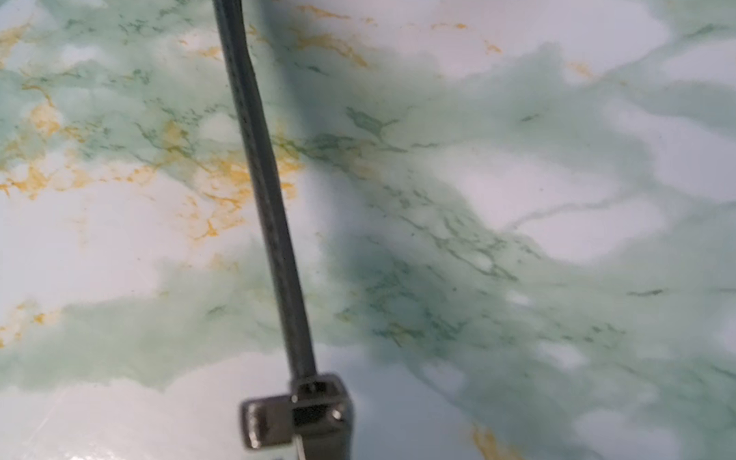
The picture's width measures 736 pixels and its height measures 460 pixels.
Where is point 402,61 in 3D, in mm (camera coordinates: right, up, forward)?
(9, 49, 151)

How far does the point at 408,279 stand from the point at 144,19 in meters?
0.129

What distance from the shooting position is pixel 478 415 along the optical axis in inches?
4.79

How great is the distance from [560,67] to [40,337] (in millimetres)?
176

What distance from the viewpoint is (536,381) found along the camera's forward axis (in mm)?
124

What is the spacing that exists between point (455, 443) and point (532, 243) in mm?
53

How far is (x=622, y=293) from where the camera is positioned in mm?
130

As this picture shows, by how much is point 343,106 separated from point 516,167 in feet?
0.174

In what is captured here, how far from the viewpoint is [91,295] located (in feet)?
0.432

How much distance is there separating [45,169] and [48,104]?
2.4 cm

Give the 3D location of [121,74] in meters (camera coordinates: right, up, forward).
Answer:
(-0.089, 0.052, 0.154)

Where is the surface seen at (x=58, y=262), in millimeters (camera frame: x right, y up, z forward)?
(-102, -10, 135)

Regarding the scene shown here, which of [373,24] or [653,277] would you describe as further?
[373,24]

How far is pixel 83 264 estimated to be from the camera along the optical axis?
0.135 meters

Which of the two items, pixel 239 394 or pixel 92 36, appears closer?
pixel 239 394

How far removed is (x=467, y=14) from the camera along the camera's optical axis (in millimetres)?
155

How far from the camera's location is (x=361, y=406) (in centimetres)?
12.2

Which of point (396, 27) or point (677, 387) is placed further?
point (396, 27)

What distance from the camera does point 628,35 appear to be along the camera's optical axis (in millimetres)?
151

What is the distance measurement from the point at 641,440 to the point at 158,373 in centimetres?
12.5

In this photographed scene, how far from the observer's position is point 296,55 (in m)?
0.153
